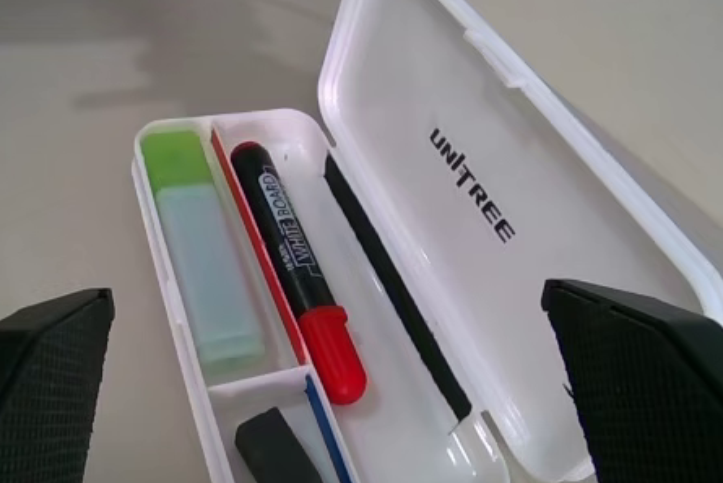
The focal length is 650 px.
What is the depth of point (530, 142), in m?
0.20
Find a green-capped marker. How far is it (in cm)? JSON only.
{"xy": [200, 246], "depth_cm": 27.1}
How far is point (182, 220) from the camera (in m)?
0.28
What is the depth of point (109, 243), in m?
0.28
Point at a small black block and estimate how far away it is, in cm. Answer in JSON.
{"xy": [278, 464], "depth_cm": 20.8}
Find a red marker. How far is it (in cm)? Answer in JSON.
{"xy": [296, 267], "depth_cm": 25.5}
